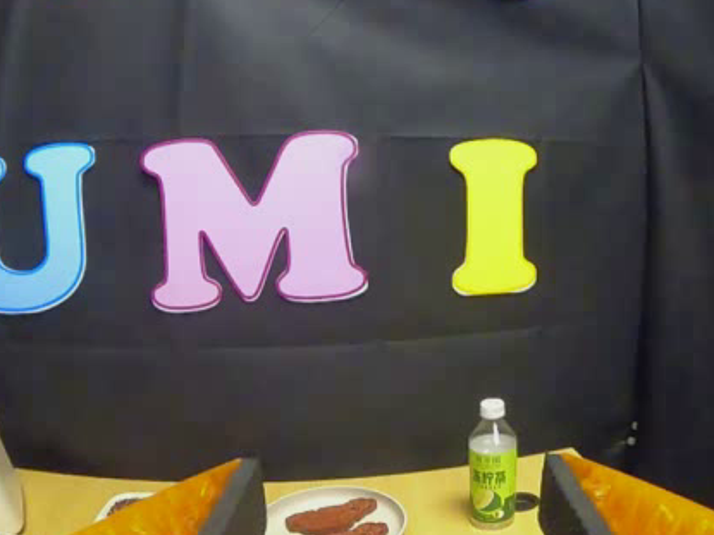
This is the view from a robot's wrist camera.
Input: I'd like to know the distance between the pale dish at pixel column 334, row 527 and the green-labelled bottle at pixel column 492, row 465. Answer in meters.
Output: 0.230 meters
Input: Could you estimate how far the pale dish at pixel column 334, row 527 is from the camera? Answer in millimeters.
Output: 666 millimeters
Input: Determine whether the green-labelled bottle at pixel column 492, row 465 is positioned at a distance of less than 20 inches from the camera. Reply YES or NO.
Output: NO
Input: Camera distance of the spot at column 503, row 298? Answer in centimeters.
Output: 94.3 centimeters
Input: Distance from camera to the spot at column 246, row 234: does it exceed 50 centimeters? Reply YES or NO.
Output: YES
